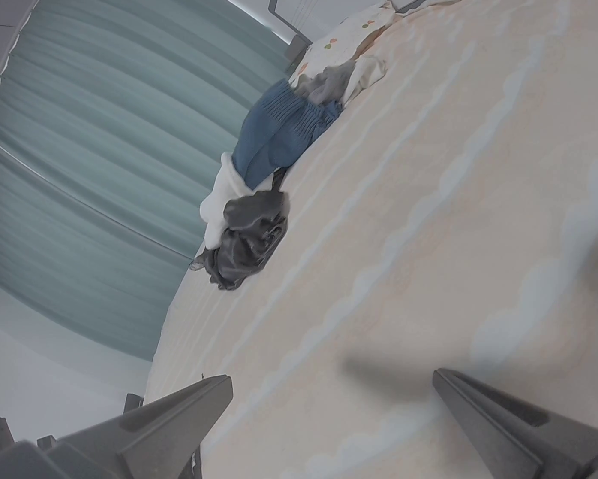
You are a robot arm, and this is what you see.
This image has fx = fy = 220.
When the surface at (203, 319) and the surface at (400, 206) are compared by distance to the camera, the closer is the surface at (400, 206).
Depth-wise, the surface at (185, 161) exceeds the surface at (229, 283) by 1.118 m.
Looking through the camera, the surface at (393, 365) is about 0.088 m away.
